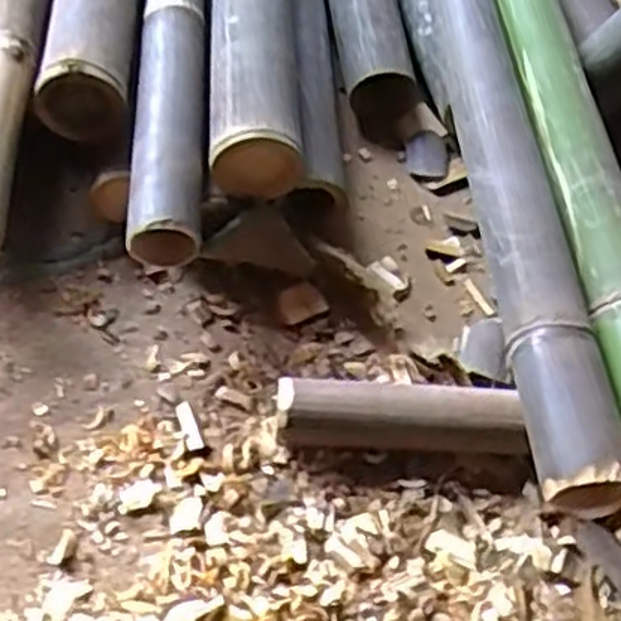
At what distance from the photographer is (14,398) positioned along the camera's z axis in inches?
28.15

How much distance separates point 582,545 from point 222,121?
0.441 m

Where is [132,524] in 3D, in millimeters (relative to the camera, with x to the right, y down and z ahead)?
(-135, 162, 674)

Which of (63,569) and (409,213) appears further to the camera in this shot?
(409,213)

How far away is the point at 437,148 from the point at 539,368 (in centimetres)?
35.5

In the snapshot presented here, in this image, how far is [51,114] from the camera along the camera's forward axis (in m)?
0.751

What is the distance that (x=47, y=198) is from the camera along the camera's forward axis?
784 millimetres

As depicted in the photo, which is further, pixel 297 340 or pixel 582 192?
pixel 297 340

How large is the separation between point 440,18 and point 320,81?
0.424 feet

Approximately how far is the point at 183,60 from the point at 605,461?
0.495 meters

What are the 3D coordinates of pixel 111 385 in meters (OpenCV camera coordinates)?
(-0.166, 0.062, 0.733)

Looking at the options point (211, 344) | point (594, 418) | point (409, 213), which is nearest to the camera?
point (594, 418)

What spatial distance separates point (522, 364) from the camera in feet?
2.026

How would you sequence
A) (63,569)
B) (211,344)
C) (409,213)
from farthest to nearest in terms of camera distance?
(409,213)
(211,344)
(63,569)

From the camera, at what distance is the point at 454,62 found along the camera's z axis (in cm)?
80.8

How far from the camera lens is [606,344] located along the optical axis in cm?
63.0

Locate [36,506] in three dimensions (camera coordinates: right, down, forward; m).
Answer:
(-0.209, 0.149, 0.676)

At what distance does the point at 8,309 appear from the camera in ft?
2.475

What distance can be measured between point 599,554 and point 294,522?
233 mm

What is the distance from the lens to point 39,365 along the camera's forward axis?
73.3cm

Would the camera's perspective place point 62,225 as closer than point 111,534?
No

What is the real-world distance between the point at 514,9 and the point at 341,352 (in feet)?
1.215

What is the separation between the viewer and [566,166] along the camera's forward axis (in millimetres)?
722
